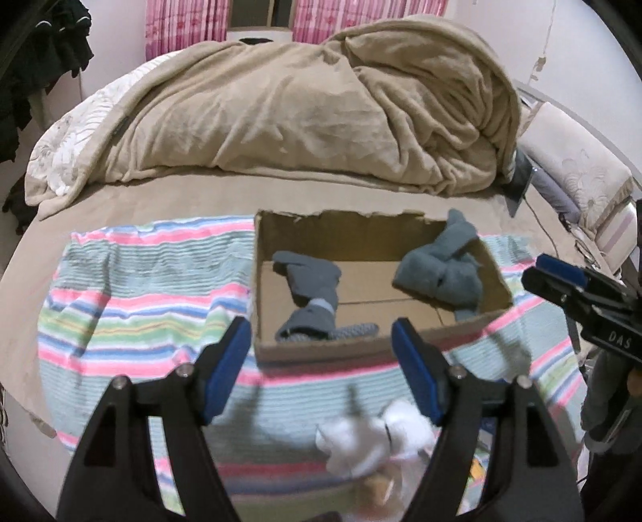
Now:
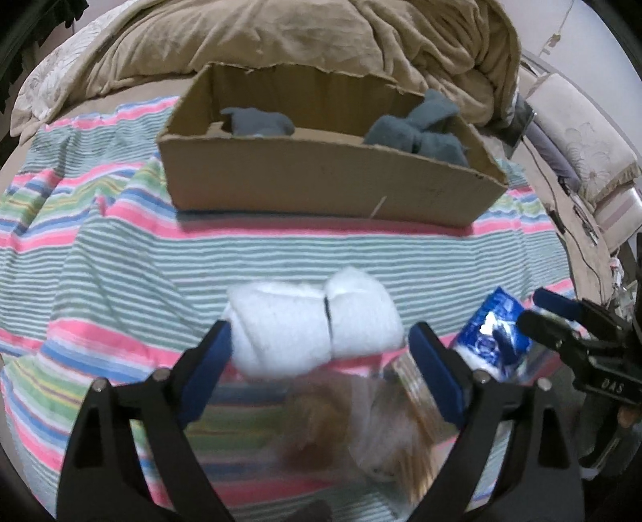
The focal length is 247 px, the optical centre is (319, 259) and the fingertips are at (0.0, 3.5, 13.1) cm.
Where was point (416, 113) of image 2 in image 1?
[441, 240]
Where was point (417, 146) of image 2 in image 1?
[442, 279]
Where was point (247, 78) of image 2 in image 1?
[295, 225]
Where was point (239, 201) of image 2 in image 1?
[312, 357]
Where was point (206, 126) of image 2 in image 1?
[260, 266]
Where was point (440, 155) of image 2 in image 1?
[459, 287]
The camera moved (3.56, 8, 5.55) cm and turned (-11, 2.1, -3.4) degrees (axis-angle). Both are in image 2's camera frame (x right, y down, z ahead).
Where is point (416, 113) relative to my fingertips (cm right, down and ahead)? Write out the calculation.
Same point in image 1: (441, 240)
Lens distortion: too large to triangulate
Estimated depth ≈ 19.5 cm
Right of the camera ≈ 9.4 cm
Down from the camera ≈ -14.2 cm
Offset = (right, down, depth) - fingertips = (9.4, -14.2, 19.5) - (0.0, 3.5, 13.1) = (9.4, -17.7, 6.4) cm
Between the fingers? no
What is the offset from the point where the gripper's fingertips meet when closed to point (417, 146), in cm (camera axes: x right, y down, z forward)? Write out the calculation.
Same point in image 1: (442, 279)
Lens distortion: too large to triangulate
Estimated depth ≈ 18.7 cm
Right of the camera ≈ 8.6 cm
Down from the camera ≈ -9.9 cm
Offset = (right, down, depth) - fingertips = (8.6, -9.9, 18.7) - (0.0, 3.5, 13.1) = (8.6, -13.4, 5.6) cm
Between the fingers? no
